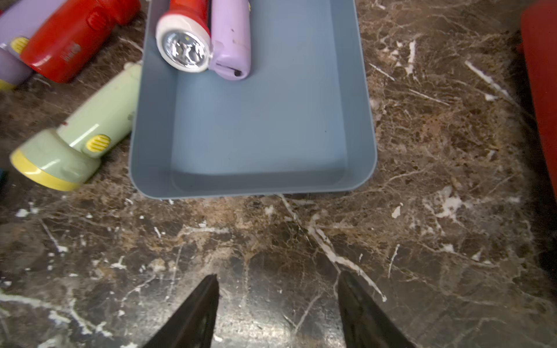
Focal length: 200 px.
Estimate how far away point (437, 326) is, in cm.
15.5
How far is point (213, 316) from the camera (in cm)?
9.0
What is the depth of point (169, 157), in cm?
18.7
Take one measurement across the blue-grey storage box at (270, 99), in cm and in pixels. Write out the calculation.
Actual size ≈ 18.6 cm
Opposite edges: (139, 99), (368, 99)
Size in pixels = 368 - 139 = 229 px
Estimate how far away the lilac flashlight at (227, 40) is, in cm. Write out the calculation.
Actual size ≈ 3.5 cm
Opposite edges: (211, 40), (250, 40)
Size in pixels = 250 - 211 = 39 px
Depth = focal length * actual size / size in pixels = 200 * 3.5 / 39 = 17.9 cm
